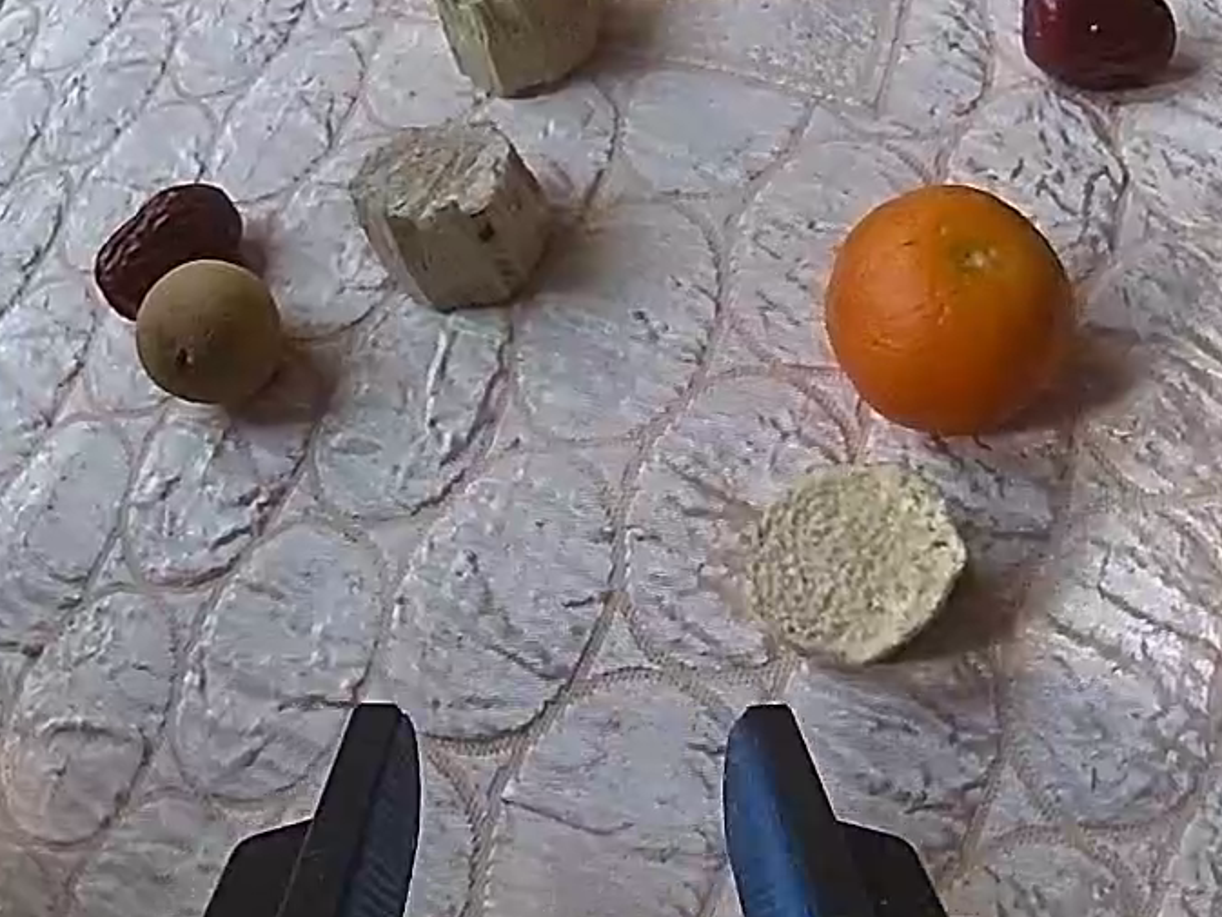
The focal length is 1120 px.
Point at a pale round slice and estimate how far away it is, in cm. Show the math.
Location: (857, 563)
Edge pixels: (778, 638), (932, 484)
Size in the image = √((932 - 778)² + (638 - 484)²) = 218 px
Actual size ≈ 2.7 cm
Depth = focal length · actual size / size in the image = 1120 · 2.7 / 218 = 13.9 cm
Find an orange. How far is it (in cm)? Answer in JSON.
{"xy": [948, 309], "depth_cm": 13.5}
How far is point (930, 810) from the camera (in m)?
0.132
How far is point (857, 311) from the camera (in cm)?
14.3
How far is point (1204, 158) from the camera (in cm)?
16.2
